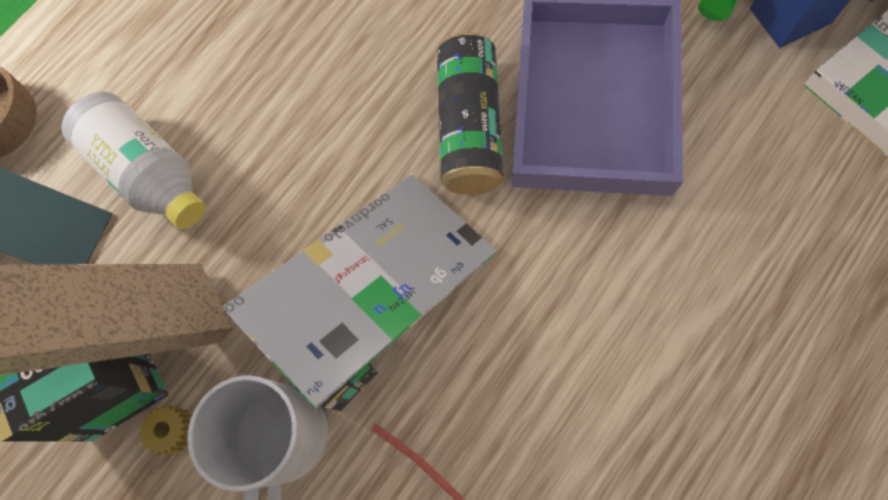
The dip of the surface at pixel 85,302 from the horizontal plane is 62 deg.
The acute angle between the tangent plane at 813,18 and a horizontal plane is 90 deg.
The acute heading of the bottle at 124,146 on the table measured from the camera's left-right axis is 43 deg.
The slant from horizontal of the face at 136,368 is 90 deg.
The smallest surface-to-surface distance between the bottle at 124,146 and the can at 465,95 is 205 mm.
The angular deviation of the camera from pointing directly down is 17 deg.
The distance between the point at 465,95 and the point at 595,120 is 126 mm.
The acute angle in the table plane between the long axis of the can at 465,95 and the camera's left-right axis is 88 deg.
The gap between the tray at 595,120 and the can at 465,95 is 8 mm.
